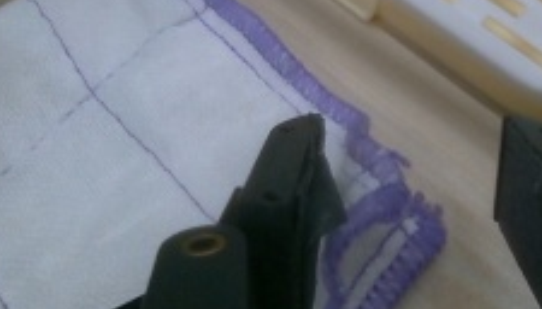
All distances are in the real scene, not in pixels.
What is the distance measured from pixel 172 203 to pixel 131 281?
2.2 centimetres

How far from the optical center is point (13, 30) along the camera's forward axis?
0.169 m

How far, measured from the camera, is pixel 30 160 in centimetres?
15.6

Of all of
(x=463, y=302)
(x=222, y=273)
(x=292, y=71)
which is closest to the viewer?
(x=222, y=273)

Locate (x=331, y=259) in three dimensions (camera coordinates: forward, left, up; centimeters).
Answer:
(12.9, -1.5, -2.5)

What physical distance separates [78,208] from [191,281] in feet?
0.308

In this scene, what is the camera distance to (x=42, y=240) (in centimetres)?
14.7

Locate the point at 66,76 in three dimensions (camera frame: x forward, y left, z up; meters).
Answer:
(0.162, 0.058, 0.023)

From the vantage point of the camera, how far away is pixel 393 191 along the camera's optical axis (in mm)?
131

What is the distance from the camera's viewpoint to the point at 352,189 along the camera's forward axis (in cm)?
13.0

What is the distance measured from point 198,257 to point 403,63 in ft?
0.320

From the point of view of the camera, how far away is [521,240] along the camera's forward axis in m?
0.084

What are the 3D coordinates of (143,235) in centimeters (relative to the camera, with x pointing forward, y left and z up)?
(14.2, 3.1, -2.0)

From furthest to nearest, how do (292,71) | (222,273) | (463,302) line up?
(292,71) → (463,302) → (222,273)

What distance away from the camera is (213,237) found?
71 mm

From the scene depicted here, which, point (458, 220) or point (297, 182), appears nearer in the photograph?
point (297, 182)

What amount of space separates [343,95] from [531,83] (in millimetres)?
50

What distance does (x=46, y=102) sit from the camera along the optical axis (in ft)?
0.525

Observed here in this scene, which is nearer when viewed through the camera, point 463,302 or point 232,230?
point 232,230

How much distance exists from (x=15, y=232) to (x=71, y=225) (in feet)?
0.047

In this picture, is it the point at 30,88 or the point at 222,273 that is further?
the point at 30,88

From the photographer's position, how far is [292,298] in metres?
0.072

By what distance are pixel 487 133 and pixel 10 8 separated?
0.481 ft
